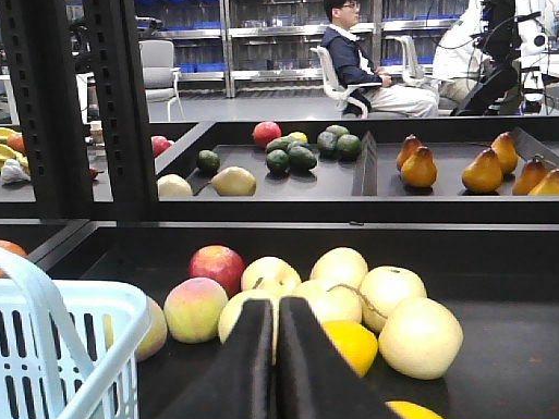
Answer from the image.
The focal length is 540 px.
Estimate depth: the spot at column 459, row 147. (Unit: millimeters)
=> 1468 mm
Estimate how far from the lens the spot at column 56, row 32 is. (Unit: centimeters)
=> 81 cm
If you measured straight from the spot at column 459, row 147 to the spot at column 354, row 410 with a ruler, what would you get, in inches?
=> 58 in
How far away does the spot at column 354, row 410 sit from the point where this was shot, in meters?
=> 0.08 m
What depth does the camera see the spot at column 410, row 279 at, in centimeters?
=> 63 cm
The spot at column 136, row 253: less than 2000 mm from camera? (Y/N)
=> Y
